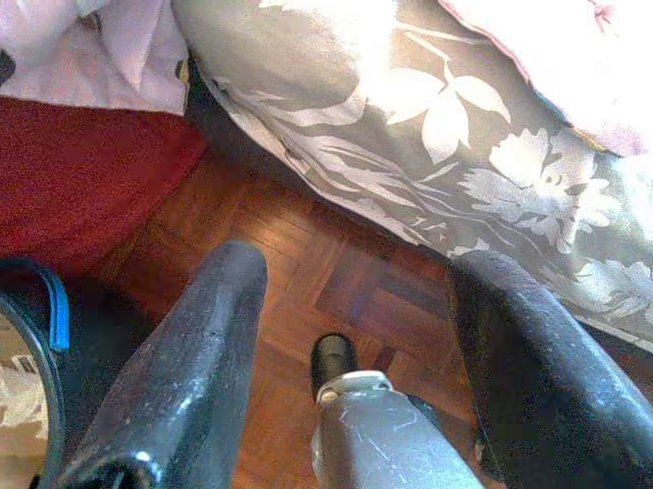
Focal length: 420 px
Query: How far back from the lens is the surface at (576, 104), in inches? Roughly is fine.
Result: approximately 9 inches
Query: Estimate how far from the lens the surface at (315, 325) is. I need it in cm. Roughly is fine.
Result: approximately 64 centimetres
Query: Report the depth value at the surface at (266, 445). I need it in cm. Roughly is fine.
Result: approximately 63 centimetres
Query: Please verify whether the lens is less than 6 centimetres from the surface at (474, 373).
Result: no
